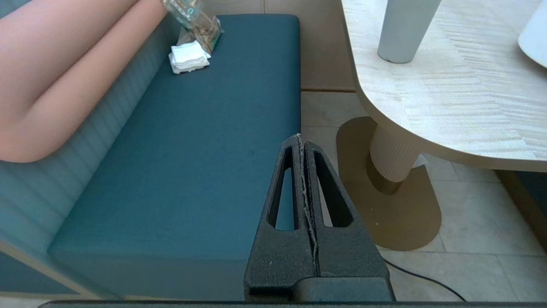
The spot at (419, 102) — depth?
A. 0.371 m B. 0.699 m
A

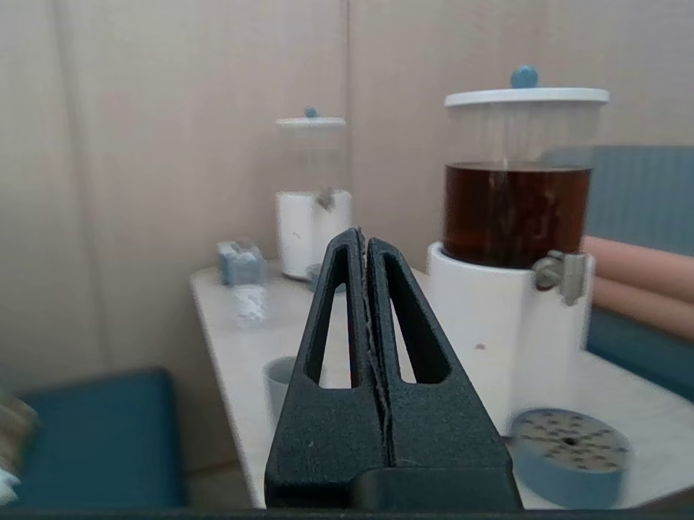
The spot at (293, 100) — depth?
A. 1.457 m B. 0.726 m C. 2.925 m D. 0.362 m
A

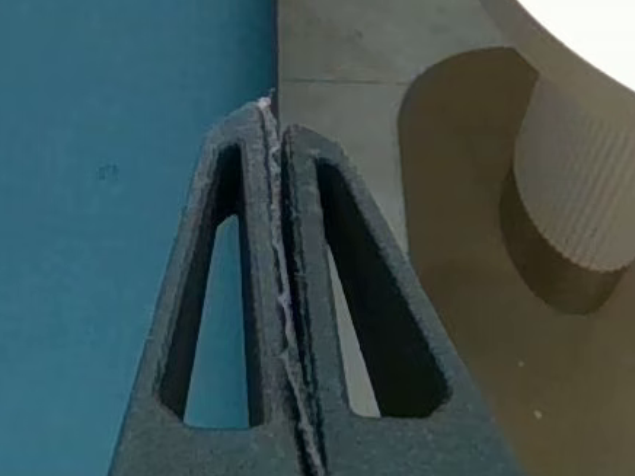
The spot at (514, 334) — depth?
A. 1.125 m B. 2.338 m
A

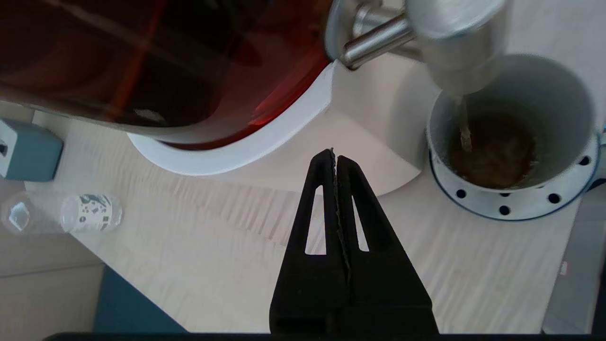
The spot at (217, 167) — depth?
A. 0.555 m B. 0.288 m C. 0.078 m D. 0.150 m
D

